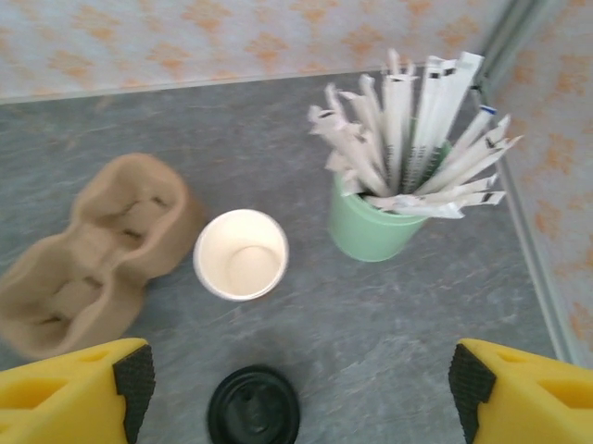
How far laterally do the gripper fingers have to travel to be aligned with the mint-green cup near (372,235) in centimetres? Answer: 7.1 cm to the right
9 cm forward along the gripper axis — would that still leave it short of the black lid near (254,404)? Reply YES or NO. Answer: YES
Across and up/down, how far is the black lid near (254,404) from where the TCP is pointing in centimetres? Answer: 4.6 cm to the left, 25.2 cm down
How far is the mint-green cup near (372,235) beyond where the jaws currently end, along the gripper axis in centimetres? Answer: 24.8 cm
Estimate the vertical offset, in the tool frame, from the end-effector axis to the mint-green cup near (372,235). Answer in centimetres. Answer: 10.0 cm down
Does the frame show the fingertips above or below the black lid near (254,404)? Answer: above
